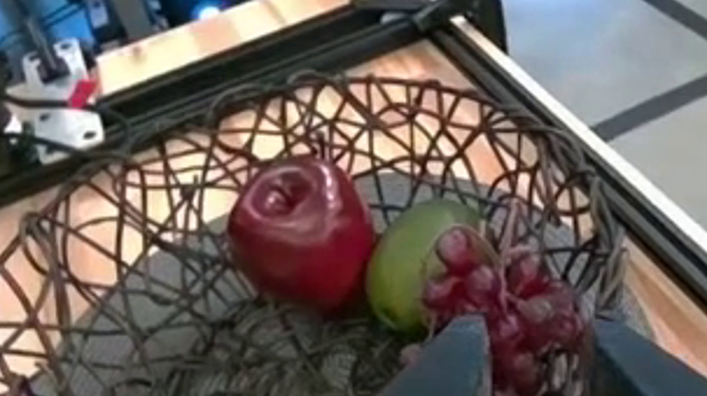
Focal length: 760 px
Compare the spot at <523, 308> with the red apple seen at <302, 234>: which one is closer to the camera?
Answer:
The spot at <523, 308>
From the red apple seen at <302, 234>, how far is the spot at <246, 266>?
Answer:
4.0 cm
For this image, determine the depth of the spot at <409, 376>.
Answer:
8.4 cm
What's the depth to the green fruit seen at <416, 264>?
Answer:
39.5 cm
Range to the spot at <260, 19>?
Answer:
79.8 cm
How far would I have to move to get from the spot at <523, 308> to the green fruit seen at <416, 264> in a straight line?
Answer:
7.3 cm
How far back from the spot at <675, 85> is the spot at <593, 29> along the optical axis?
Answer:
29.0 cm
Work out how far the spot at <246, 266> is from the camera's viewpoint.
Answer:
42.6 cm
